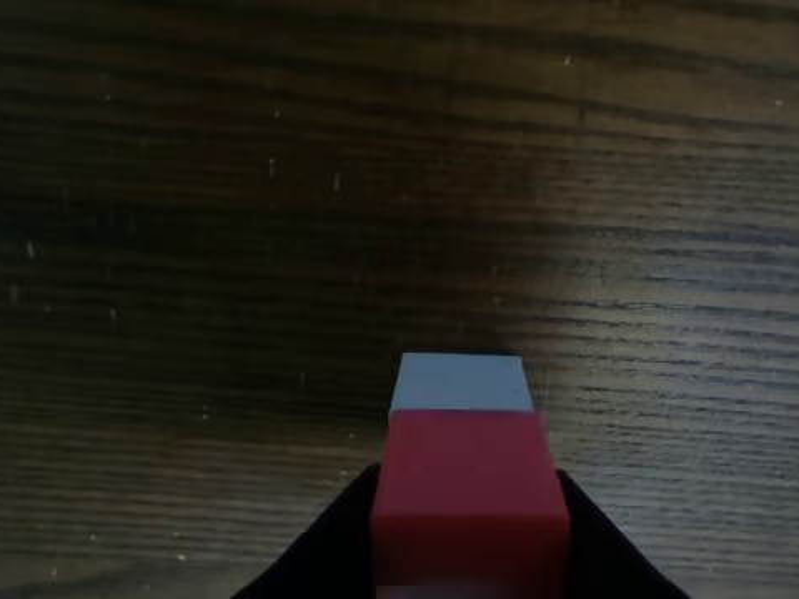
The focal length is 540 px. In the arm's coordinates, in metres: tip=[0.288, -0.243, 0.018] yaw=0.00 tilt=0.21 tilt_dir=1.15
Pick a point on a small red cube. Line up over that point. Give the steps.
Small red cube: at (471, 491)
Where the gripper would land: (456, 424)
Gap right in the image ≈ 0.001 m
Gap up in the image ≈ 0.015 m (measured in the arm's xy plane; from this camera angle, the point appears below the landing spot)
Image right, in the arm's axes = (cos(yaw), sin(yaw)) = (cos(0.00), sin(0.00)) = (1.000, 0.000)
Image up, in the arm's axes = (-sin(yaw), cos(yaw)) = (0.000, 1.000)
Move = gap right × image right + gap up × image up = 0.001 × (1.000, 0.000) + 0.015 × (0.000, 1.000) = (0.001, 0.015) m
Goal = tip + move = (0.288, -0.243) + (0.001, 0.015) = (0.289, -0.228) m
Length of the move = √(0.001² + 0.015²) = 0.015 m
Lined up before moving (within 0.02 m)? 0.015 < 0.02, so yes
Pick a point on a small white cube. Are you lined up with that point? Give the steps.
Small white cube: at (463, 381)
Where the gripper would land: (456, 424)
Gap right in the image ≈ 0.001 m
Gap up in the image ≈ 0.017 m
Image right, in the arm's axes = (cos(yaw), sin(yaw)) = (cos(0.00), sin(0.00)) = (1.000, 0.000)
Image up, in the arm's axes = (-sin(yaw), cos(yaw)) = (0.000, 1.000)
Move = gap right × image right + gap up × image up = 0.001 × (1.000, 0.000) + 0.017 × (0.000, 1.000) = (0.001, 0.017) m
Goal = tip + move = (0.288, -0.243) + (0.001, 0.017) = (0.289, -0.226) m
Length of the move = √(0.001² + 0.017²) = 0.017 m
Lined up (within 0.02 m)? 0.017 < 0.02, so yes
